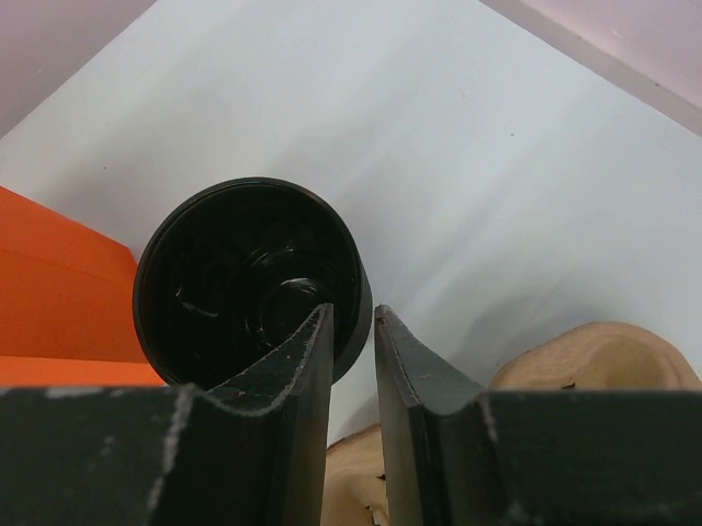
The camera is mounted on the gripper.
Question: Depth to the spot at pixel column 480, row 275, please.
a: 29.5 centimeters
b: 14.7 centimeters
c: 59.3 centimeters
d: 7.3 centimeters
Answer: a

Question: how far away is the spot at pixel column 550, row 105 from the camera in this shot
a: 59.9 centimeters
b: 111.1 centimeters
c: 206.1 centimeters
d: 32.3 centimeters
Answer: d

Question: Depth reading at the spot at pixel column 384, row 107?
a: 68.5 centimeters
b: 33.7 centimeters
c: 283.6 centimeters
d: 139.4 centimeters
Answer: b

Question: What's the distance from my viewpoint to the spot at pixel column 619, row 208?
a: 4.4 centimeters
b: 8.3 centimeters
c: 15.7 centimeters
d: 29.7 centimeters
Answer: d

Question: Could you estimate how far the spot at pixel column 586, row 35 is from the camera?
a: 256.5 centimeters
b: 130.4 centimeters
c: 33.7 centimeters
d: 66.3 centimeters
Answer: c

